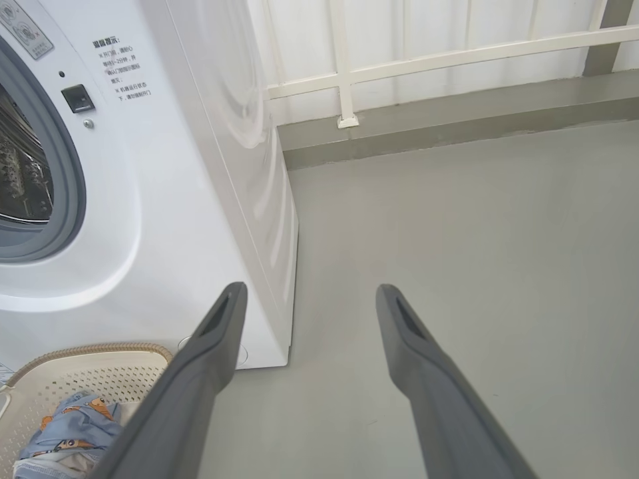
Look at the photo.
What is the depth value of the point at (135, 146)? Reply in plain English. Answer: That's 290 mm.
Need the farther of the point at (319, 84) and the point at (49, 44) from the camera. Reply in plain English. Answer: The point at (319, 84) is further.
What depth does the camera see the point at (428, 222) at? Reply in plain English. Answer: The depth is 778 mm.
